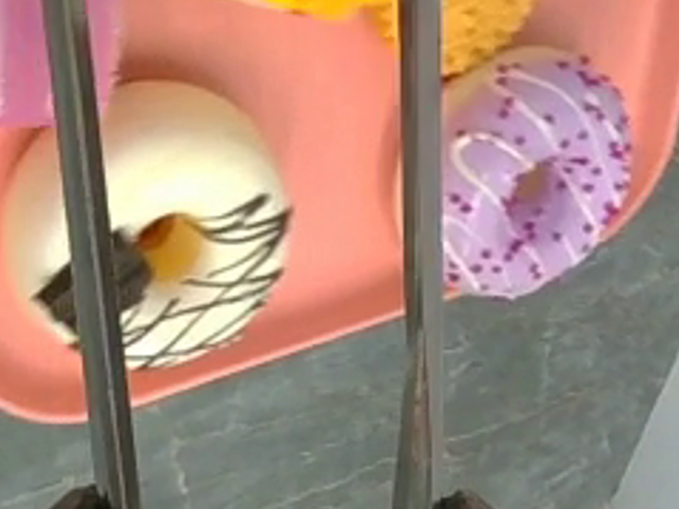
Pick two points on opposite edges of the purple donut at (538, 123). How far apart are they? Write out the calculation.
Physical size ≈ 6.4 cm
Edges: (536, 49), (536, 288)
Size in pixels = 288 - 49 = 239 px
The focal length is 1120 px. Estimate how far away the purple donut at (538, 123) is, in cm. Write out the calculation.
Depth = focal length × physical size / size in pixels = 1120 × 6.4 / 239 = 30.0 cm
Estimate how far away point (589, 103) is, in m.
0.286
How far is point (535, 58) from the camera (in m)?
0.284
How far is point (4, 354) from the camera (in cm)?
27.3
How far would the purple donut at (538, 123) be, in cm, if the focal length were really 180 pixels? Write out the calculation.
Depth = focal length × physical size / size in pixels = 180 × 6.4 / 239 = 4.8 cm
